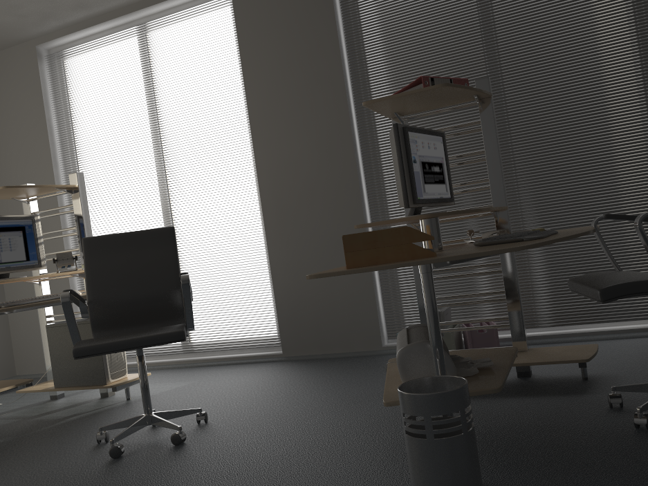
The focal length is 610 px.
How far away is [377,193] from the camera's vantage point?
437cm

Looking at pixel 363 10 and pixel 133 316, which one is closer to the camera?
pixel 133 316

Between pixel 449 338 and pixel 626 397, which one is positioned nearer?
pixel 626 397

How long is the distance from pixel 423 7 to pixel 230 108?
1.63 meters

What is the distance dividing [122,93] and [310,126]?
1.92 m

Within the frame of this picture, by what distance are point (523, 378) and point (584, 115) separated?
1753mm

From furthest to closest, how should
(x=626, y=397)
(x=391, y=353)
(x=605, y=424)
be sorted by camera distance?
(x=391, y=353)
(x=626, y=397)
(x=605, y=424)

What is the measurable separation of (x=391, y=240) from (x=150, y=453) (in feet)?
5.16

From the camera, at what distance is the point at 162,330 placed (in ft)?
9.24

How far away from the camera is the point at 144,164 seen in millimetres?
5137

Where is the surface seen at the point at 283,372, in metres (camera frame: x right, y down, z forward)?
(-0.28, 0.89, 4.21)

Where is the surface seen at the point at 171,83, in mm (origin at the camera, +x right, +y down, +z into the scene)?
(-1241, -1298, 5025)

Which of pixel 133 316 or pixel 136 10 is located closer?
pixel 133 316

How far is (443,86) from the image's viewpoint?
277 cm

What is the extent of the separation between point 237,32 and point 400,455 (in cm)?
350

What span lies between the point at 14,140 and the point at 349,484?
16.0 ft

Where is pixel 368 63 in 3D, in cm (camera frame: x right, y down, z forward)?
(32, -128, 435)

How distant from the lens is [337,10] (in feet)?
14.5

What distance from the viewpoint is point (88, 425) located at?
11.4 feet

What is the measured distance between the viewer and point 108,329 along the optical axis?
10.5 feet

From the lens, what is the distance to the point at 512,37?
3.98 meters

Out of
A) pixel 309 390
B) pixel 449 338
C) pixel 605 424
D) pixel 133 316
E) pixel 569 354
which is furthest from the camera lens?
pixel 449 338

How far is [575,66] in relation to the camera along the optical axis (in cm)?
383
